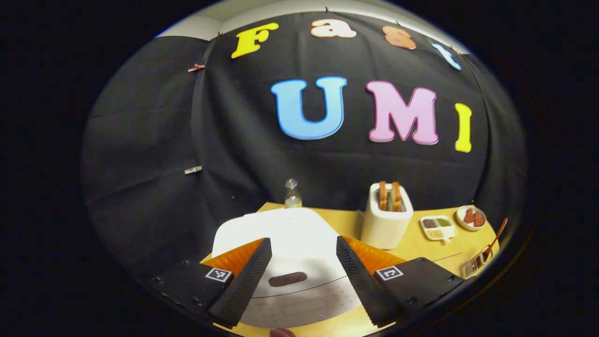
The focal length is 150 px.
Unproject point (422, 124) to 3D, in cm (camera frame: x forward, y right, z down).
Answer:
(45.0, 53.3, -23.0)

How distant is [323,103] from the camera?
55.0 centimetres

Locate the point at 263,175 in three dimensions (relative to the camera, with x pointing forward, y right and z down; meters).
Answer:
(0.700, -0.170, 0.022)

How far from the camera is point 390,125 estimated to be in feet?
1.65

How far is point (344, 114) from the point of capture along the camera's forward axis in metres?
0.54

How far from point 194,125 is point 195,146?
13.9cm

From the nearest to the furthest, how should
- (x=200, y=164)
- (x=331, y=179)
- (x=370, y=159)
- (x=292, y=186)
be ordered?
1. (x=292, y=186)
2. (x=370, y=159)
3. (x=331, y=179)
4. (x=200, y=164)

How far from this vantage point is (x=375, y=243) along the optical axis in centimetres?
36.0

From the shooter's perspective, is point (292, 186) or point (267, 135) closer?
point (292, 186)

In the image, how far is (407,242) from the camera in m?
0.35

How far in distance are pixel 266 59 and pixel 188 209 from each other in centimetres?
98.0

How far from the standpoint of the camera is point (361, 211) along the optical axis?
2.171ft

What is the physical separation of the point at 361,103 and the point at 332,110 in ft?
0.41

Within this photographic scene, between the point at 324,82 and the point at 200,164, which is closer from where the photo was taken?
the point at 324,82

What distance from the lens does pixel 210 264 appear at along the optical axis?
0.251 ft

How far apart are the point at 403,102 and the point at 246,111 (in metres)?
0.71

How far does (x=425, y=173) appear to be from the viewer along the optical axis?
0.51 metres

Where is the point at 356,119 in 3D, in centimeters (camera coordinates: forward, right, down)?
(53.6, 23.1, -23.7)

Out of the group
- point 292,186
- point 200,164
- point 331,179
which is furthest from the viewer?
point 200,164

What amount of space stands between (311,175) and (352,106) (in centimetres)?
37.7

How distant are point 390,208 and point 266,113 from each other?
2.061 ft

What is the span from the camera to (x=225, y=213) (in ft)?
2.69
